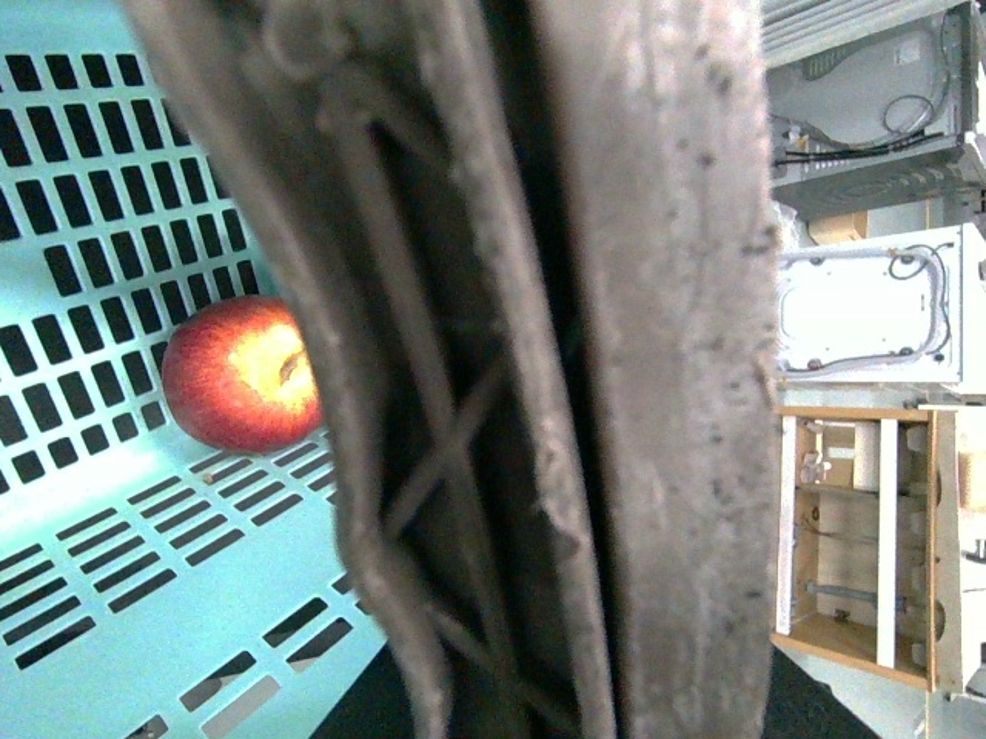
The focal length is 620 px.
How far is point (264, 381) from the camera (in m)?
0.276
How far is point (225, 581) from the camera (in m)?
0.226
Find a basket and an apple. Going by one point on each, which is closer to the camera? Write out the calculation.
Basket: pixel (179, 601), depth ≈ 21.9 cm
Apple: pixel (241, 393), depth ≈ 27.3 cm
Depths: 21.9 < 27.3
Answer: basket
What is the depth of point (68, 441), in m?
0.260
